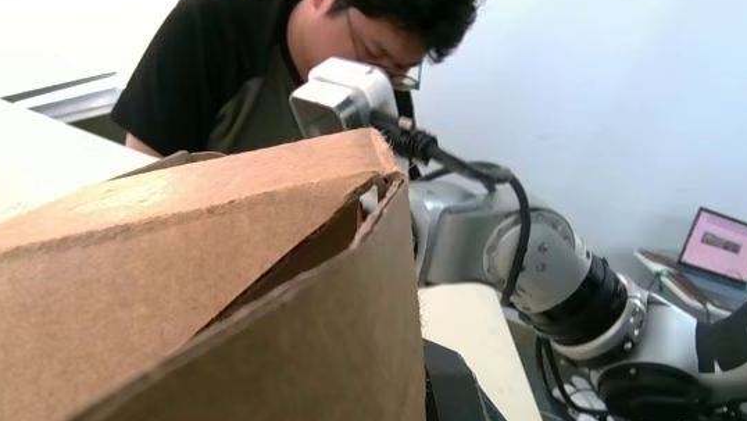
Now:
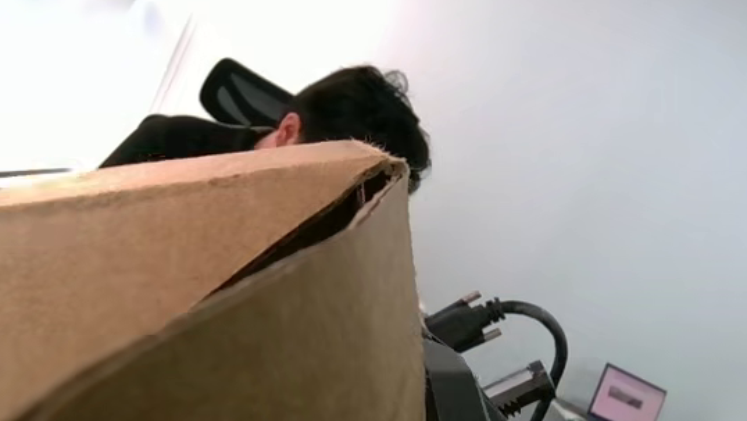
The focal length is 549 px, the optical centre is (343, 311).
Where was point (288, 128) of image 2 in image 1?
out of view
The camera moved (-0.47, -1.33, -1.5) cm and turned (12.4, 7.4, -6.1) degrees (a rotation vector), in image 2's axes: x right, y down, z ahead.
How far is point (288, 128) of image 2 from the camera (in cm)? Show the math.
Same point in image 1: out of view, so can't triangulate
Depth ≈ 87.8 cm
